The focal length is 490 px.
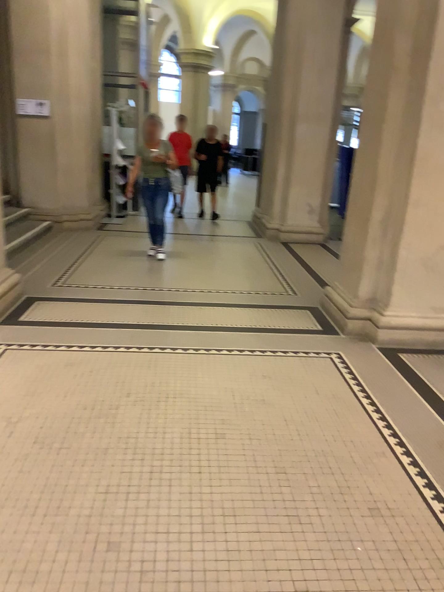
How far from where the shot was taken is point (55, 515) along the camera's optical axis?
190 cm

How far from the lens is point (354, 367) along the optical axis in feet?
11.1

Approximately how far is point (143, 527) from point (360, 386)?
173 centimetres

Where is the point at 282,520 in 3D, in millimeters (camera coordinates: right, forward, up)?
(242, 1954, -917)

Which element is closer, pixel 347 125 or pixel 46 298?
pixel 347 125

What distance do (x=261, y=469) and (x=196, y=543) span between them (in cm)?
53

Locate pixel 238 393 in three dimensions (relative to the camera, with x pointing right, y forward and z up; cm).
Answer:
(10, 295, -62)

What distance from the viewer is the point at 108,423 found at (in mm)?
2539

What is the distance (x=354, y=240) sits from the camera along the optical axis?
4016mm

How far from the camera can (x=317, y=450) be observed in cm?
242

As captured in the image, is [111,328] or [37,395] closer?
[37,395]

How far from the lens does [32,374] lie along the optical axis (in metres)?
2.99

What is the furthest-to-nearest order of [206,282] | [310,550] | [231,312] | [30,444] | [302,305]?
[206,282] → [302,305] → [231,312] → [30,444] → [310,550]

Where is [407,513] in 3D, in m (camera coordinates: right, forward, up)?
(0.78, 2.05, -0.93)

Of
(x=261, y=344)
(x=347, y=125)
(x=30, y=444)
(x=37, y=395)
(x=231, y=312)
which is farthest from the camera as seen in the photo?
(x=231, y=312)

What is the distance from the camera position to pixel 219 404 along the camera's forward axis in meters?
2.80

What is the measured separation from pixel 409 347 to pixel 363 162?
1.47 m

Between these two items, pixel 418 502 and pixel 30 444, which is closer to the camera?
pixel 418 502

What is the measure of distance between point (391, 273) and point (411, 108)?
1.20m

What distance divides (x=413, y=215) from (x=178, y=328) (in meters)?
2.00

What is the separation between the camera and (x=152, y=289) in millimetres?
4656

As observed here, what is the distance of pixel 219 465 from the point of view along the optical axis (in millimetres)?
2270

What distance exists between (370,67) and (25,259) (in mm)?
3624
